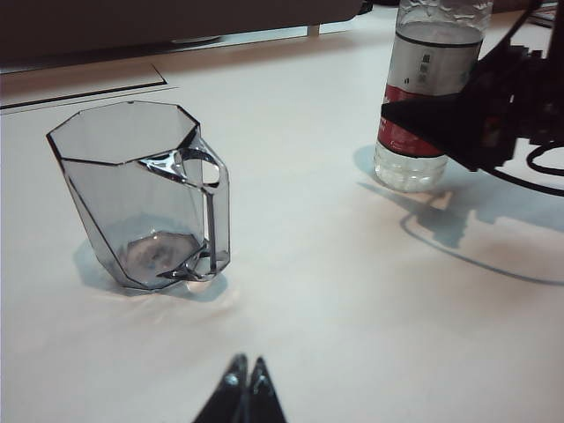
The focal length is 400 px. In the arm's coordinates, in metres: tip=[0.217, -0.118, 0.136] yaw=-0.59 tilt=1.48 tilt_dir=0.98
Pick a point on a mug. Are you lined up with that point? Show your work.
Mug: at (141, 194)
Where the gripper would land if it went straight down: below the image
Offset right in the image ≈ -0.075 m
Offset up in the image ≈ 0.132 m
Image right, in the arm's axes = (cos(yaw), sin(yaw)) = (cos(-0.59), sin(-0.59)) = (0.831, -0.556)
Image up, in the arm's axes = (-sin(yaw), cos(yaw)) = (0.556, 0.831)
Move = offset right · image right + offset up · image up = -0.075 · (0.831, -0.556) + 0.132 · (0.556, 0.831) = (0.011, 0.151) m
New position = tip + move = (0.217, -0.118) + (0.011, 0.151) = (0.228, 0.033) m
Distance to move = √(0.011² + 0.151²) = 0.151 m
Lined up (within 0.02 m)? 0.151 ≥ 0.02, so no
